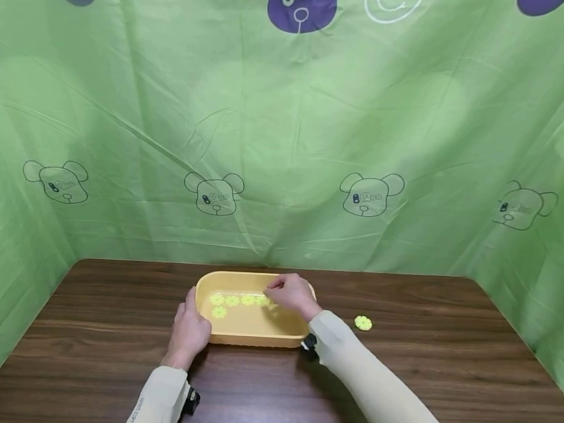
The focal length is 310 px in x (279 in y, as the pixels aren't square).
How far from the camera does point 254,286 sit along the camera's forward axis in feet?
2.265

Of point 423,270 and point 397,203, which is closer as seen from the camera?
point 397,203

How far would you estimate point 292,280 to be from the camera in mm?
588

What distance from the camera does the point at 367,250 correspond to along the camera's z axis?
0.745 meters

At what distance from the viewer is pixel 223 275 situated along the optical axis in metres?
0.661

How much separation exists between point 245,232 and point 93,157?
35.6 centimetres

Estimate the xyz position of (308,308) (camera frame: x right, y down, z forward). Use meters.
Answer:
(0.045, 0.183, 0.531)

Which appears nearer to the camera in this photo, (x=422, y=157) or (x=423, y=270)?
(x=422, y=157)

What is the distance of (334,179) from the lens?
61.7 cm

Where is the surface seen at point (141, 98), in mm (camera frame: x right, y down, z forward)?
(-235, -210, 499)

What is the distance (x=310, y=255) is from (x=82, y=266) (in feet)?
1.839

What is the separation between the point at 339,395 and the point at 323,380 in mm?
34

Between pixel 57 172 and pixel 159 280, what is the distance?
0.343 m

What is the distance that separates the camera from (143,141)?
543 mm

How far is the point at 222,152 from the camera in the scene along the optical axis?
58.1 cm

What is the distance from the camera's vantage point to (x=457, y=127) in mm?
576

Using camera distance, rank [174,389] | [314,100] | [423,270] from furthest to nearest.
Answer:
[423,270] → [314,100] → [174,389]

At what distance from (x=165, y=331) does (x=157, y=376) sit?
0.182 meters

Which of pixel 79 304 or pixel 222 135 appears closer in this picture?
pixel 222 135

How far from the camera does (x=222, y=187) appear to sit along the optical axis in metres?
0.623

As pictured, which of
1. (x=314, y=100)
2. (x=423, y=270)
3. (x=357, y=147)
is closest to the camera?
(x=314, y=100)

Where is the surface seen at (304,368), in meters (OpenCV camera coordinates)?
(0.041, 0.318, 0.562)

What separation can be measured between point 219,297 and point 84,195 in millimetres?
379
